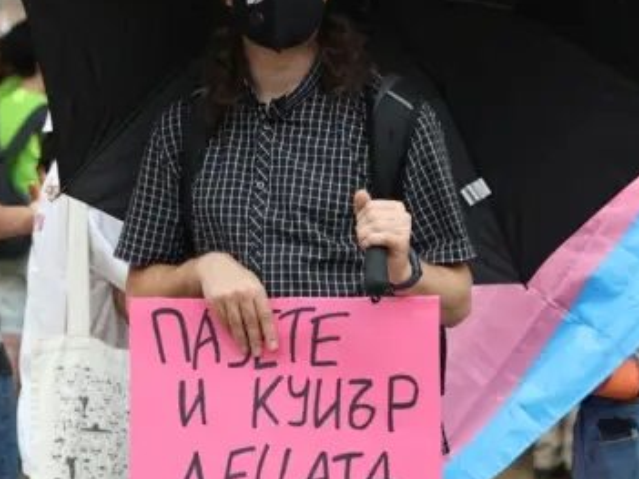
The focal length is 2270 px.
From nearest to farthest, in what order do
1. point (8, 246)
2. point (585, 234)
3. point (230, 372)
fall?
point (230, 372) → point (585, 234) → point (8, 246)

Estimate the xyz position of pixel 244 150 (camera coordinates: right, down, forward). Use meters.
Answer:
(-0.14, -0.17, 4.27)

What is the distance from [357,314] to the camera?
13.5 feet

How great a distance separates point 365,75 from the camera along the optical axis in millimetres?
4292

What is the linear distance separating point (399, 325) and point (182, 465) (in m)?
0.49

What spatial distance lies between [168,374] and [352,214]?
1.47ft

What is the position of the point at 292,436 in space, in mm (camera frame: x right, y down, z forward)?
(-50, 359, 4149)

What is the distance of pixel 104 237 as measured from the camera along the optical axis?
504 cm

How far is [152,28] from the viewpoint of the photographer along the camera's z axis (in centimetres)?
463

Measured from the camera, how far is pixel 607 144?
449 cm

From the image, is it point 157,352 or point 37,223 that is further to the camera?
point 37,223

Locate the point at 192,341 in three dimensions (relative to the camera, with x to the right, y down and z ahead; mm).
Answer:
(-234, 187, 4187)

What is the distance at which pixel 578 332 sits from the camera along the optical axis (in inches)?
192

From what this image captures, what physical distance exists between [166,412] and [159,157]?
20.0 inches

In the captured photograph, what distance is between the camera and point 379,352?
4.11 meters

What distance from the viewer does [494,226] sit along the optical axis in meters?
4.56

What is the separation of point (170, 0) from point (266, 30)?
1.63 ft

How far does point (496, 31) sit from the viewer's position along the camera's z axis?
459 cm

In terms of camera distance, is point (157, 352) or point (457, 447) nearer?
point (157, 352)

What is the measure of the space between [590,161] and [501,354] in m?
0.70

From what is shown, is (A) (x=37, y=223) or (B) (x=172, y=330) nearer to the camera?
(B) (x=172, y=330)

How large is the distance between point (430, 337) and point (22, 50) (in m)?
5.53

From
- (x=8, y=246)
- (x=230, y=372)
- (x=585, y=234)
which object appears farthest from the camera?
(x=8, y=246)
